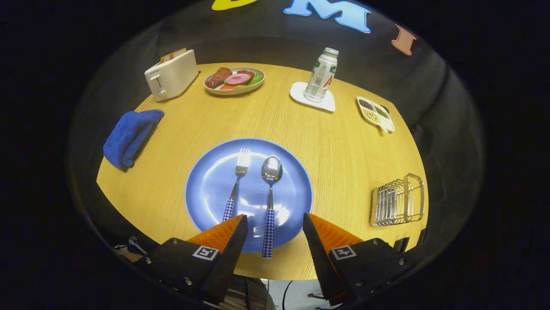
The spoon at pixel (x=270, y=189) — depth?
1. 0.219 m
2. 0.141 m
1
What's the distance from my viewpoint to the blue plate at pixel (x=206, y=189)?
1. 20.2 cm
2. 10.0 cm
1
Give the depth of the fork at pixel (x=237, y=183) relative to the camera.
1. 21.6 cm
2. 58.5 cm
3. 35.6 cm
1
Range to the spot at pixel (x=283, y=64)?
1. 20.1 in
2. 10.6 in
1
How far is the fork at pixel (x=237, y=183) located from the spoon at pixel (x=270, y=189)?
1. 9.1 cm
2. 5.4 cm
2
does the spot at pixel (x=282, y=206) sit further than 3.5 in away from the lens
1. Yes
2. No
1
